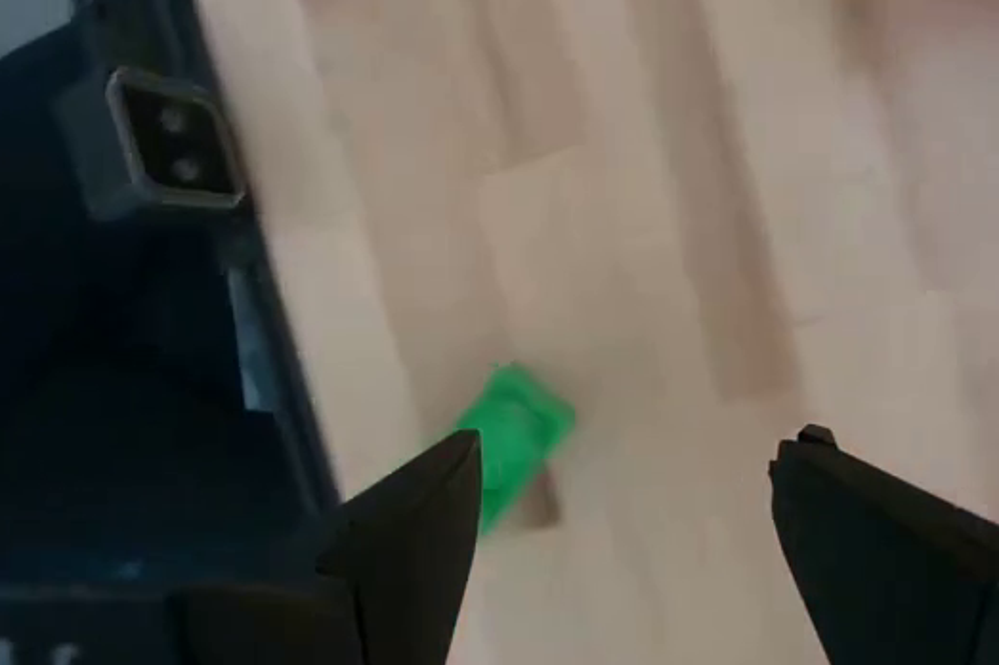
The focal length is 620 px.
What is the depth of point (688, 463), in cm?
21.9
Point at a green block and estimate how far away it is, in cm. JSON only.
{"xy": [524, 419], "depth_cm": 20.8}
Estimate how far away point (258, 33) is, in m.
0.241
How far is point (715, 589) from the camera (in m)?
0.222
